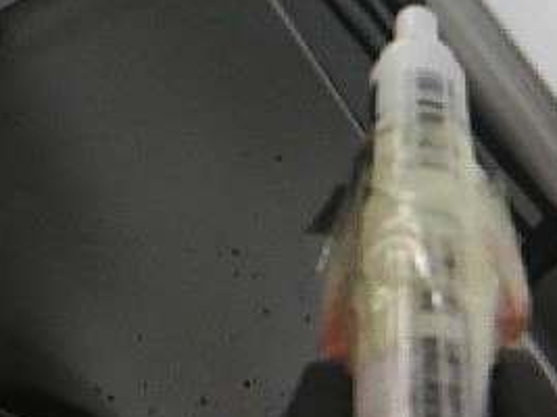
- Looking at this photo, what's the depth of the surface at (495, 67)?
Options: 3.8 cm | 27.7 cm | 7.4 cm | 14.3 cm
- 27.7 cm
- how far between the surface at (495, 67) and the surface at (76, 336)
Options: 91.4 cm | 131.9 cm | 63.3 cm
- 91.4 cm
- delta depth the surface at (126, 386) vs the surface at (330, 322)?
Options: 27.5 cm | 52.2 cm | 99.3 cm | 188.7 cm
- 99.3 cm
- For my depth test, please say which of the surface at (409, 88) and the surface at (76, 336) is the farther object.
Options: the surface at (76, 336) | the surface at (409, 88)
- the surface at (76, 336)
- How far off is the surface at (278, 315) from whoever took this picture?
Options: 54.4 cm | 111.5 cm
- 111.5 cm
